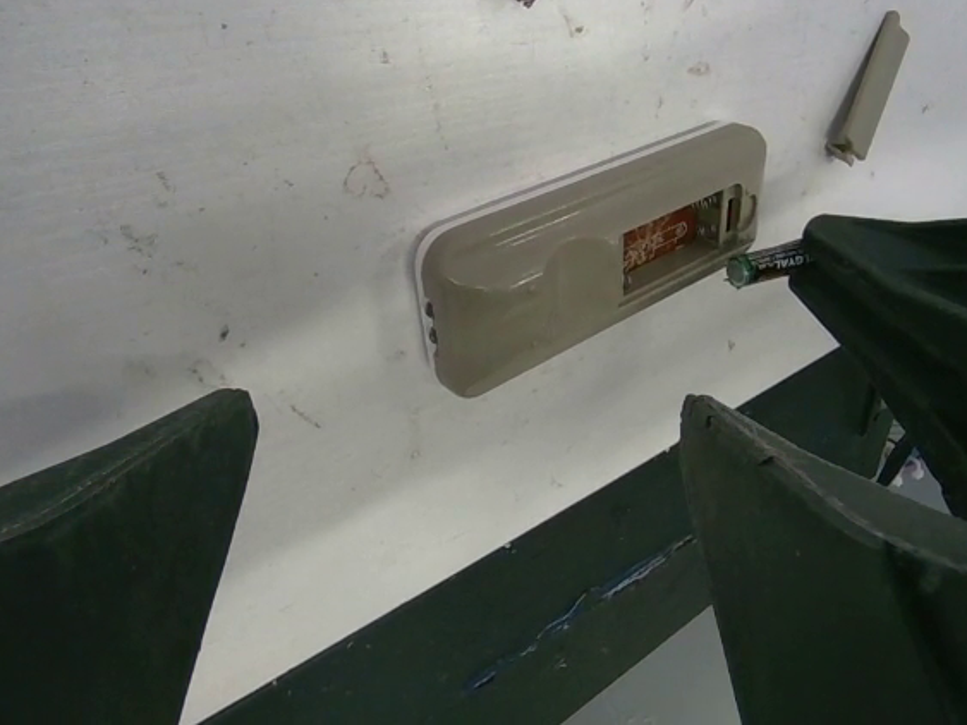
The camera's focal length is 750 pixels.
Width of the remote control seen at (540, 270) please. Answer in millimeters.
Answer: 46 mm
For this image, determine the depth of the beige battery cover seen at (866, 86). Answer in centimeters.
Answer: 29.3 cm
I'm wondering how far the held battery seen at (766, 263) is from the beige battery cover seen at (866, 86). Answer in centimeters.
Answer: 12.1 cm
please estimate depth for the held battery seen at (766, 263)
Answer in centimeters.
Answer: 22.5 cm
